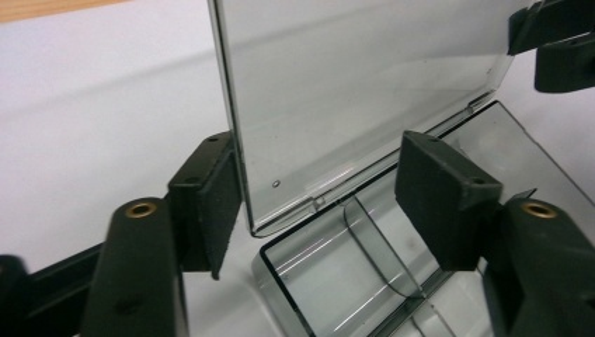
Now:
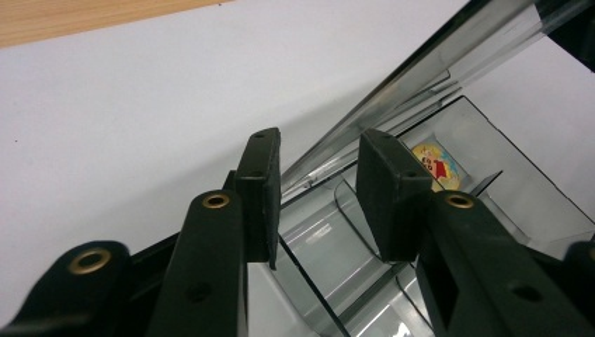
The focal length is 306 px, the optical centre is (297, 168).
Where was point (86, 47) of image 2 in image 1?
[67, 32]
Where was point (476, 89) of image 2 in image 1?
[505, 88]
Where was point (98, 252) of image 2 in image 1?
on the gripper
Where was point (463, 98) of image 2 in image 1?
[497, 104]
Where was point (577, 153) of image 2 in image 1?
out of view
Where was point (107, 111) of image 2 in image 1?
[87, 108]
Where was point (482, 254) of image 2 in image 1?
on the gripper
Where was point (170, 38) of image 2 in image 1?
[163, 24]
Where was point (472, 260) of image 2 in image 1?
on the gripper
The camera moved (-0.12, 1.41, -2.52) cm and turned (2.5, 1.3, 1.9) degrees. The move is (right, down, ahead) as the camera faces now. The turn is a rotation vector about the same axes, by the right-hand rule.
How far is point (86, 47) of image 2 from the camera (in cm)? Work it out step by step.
In image 1: (67, 32)
Lens distortion: small
With the camera's turn undone = (67, 32) rotated by (-2.5, -1.3, -1.9) degrees = (56, 53)
Disparity in x = 56 - 86 = -30 px
Pixels from centre = 56 - 297 = -241 px
Depth = (focal length * move right - pixels from centre * move ahead) / disparity = (306 * (-0.12) - (-241) * (-2.52)) / (-30) = (-36.72 - 607.32) / (-30) = -644.04 / (-30) = 21.5 cm
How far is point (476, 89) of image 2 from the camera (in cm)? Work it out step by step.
In image 1: (505, 88)
Lens distortion: small
With the camera's turn undone = (505, 88) rotated by (-2.5, -1.3, -1.9) degrees = (490, 97)
Disparity in x = 490 - 476 = 14 px
Pixels from centre = 490 - 297 = 193 px
Depth = (focal length * move right - pixels from centre * move ahead) / disparity = (306 * (-0.12) - 193 * (-2.52)) / 14 = (-36.72 - (-486.36)) / 14 = 449.64 / 14 = 32.1 cm
